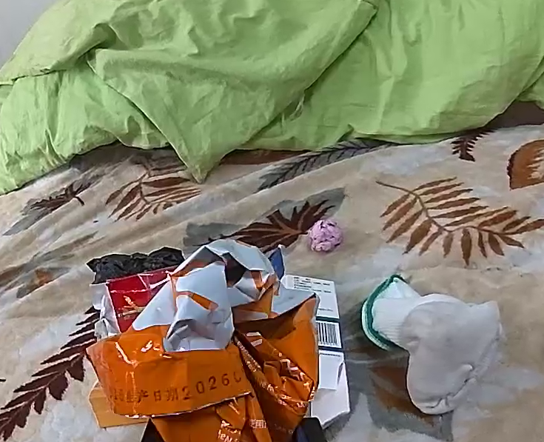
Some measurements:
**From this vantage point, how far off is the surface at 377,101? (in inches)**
Roughly 22.2 in

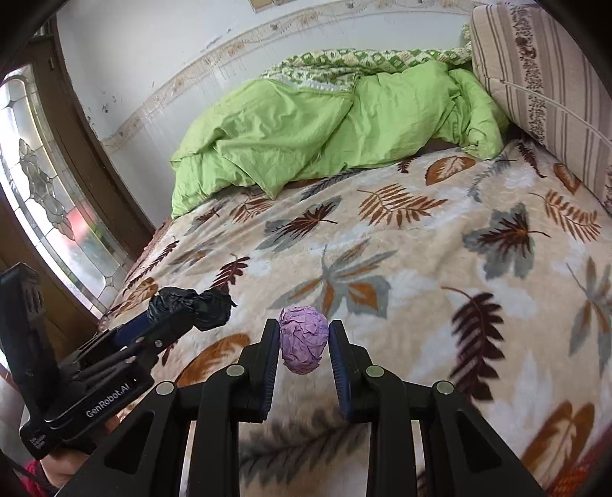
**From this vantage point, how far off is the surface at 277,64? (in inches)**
Roughly 24.0 in

